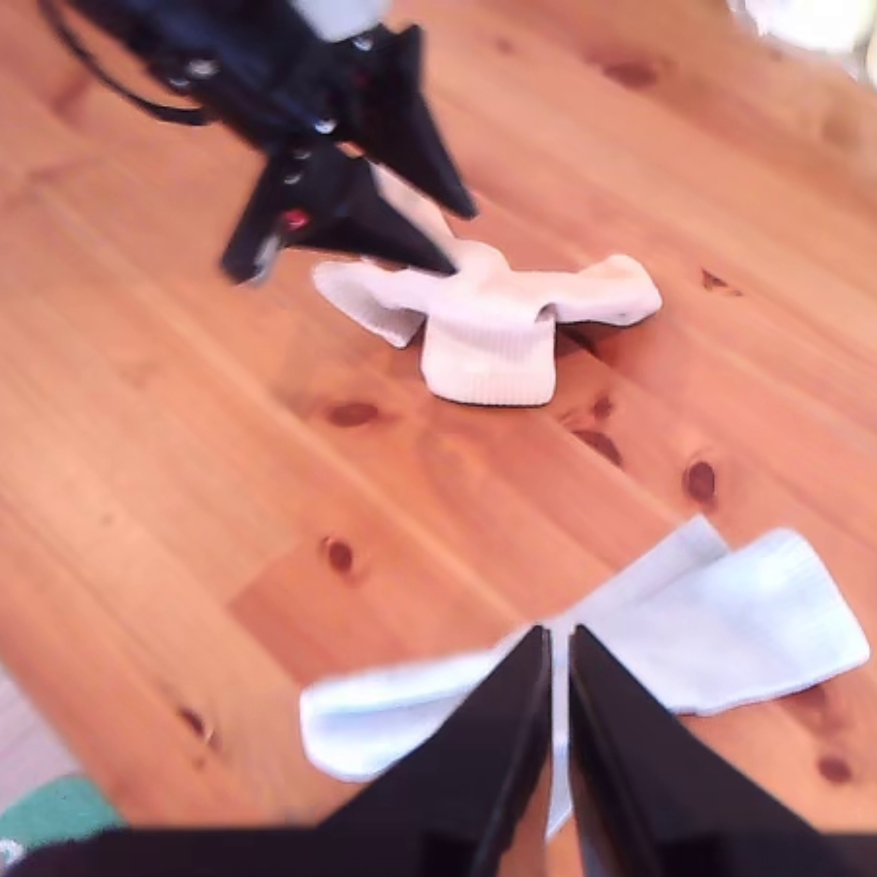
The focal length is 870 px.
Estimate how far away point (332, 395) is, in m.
0.474
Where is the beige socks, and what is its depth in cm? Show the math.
Position in the image: (494, 322)
Endpoints: (446, 400), (499, 252)
Span in pixels = sqrt((499 - 446)^2 + (400 - 252)^2) = 157 px
Physical span: about 8.4 cm
Depth = focal length * physical span / span in pixels = 870 * 8.4 / 157 = 46.5 cm
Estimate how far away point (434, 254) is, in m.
0.393
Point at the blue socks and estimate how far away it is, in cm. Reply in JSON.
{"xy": [726, 620], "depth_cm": 39.8}
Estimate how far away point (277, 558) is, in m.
0.426
